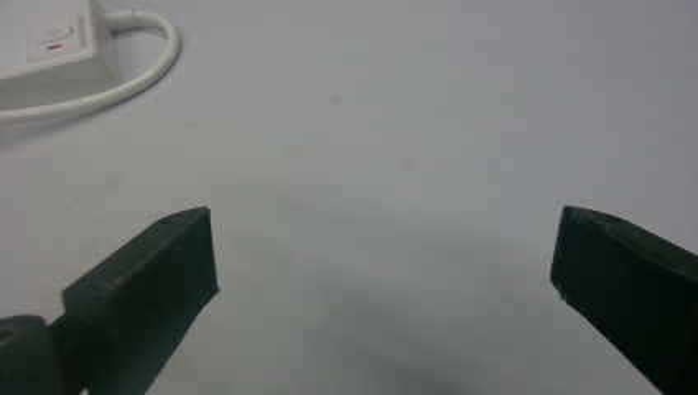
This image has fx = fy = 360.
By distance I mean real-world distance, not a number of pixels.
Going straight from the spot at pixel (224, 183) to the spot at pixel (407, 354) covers 4.4 inches.
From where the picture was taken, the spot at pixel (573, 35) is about 9.2 inches away.
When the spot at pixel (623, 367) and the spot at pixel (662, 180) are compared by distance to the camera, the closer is the spot at pixel (623, 367).
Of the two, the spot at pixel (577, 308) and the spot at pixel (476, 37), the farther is the spot at pixel (476, 37).
